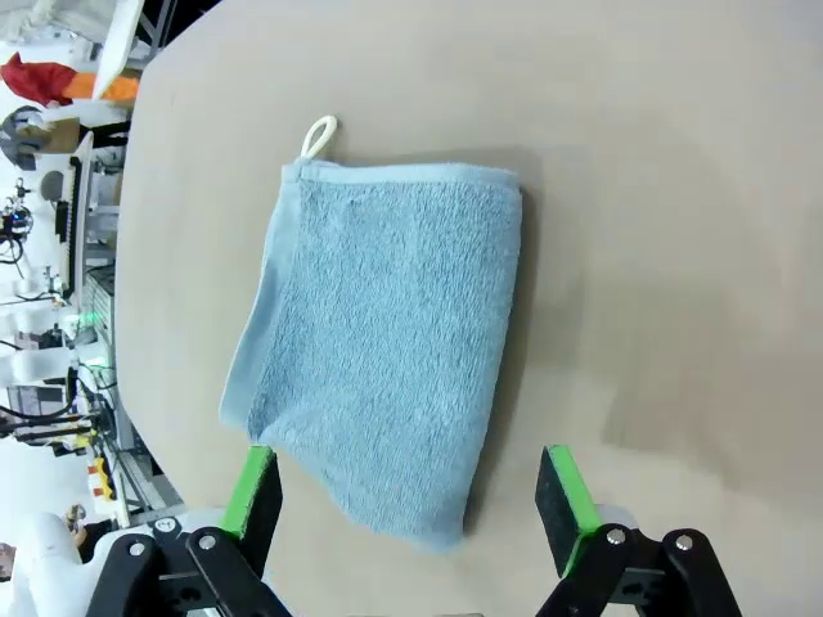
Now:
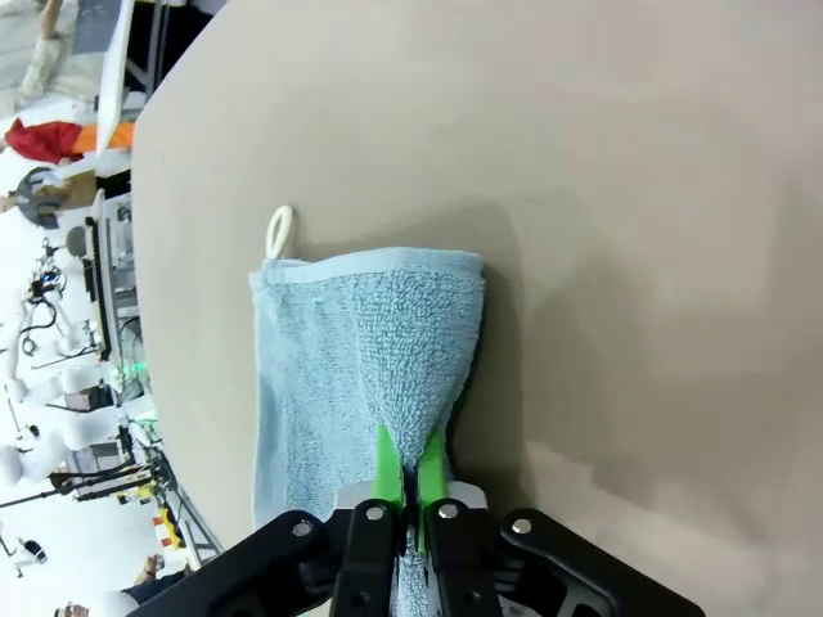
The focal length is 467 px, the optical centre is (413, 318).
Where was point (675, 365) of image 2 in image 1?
[557, 240]
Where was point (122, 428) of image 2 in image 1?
[72, 370]
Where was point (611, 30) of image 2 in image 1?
[543, 26]
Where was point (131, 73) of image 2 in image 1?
[142, 25]
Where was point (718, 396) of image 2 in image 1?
[586, 261]
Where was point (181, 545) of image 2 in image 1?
[113, 497]
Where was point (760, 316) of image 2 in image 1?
[616, 205]
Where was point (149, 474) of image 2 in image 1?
[90, 424]
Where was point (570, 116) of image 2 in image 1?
[507, 79]
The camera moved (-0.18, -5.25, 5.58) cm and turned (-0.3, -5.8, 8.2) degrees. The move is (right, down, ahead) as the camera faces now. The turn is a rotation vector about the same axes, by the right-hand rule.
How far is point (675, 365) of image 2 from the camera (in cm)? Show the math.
In image 1: (557, 240)
Lens distortion: too large to triangulate
Depth ~ 11.0 cm
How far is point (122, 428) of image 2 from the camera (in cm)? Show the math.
In image 1: (72, 370)
Lens distortion: too large to triangulate
Depth ~ 158.4 cm
